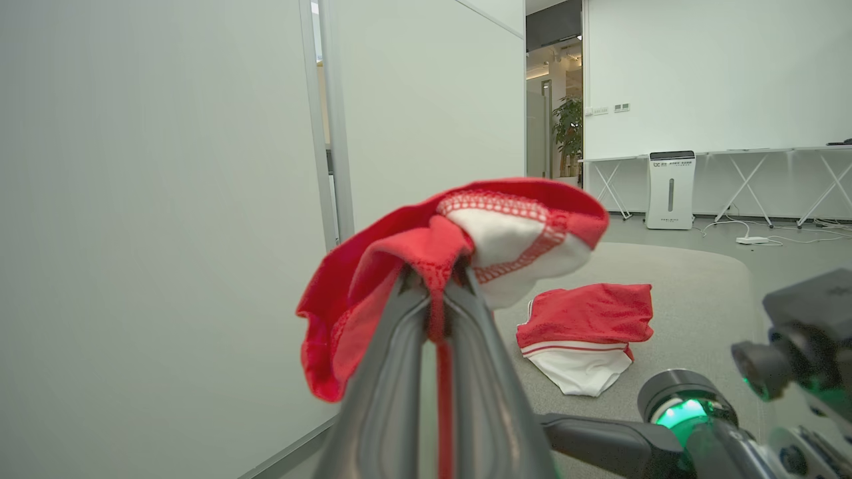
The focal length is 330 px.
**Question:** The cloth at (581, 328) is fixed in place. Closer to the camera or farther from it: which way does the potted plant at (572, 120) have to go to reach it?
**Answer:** Closer.

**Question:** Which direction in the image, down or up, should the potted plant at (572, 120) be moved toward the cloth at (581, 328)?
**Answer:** Down.

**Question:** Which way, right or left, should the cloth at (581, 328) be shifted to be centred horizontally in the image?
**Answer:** Left.

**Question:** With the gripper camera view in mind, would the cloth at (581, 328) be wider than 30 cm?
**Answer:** No.

